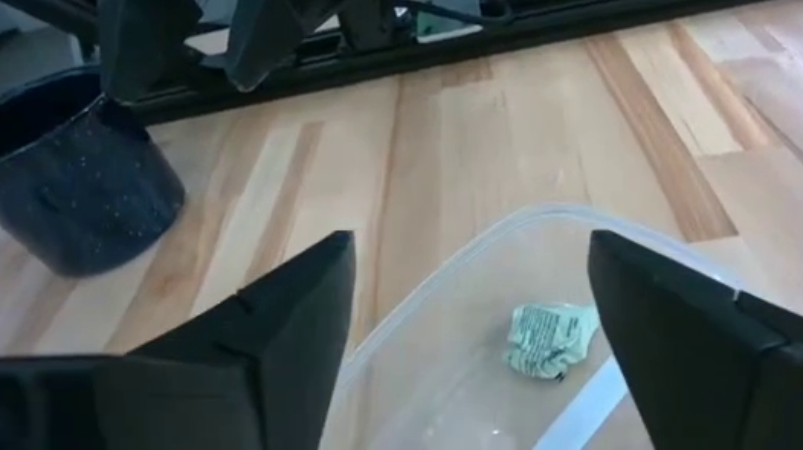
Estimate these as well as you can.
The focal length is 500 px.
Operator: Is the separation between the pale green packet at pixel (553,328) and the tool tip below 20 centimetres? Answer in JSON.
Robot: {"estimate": true}
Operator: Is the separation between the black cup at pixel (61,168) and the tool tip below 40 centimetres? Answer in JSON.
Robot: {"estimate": true}
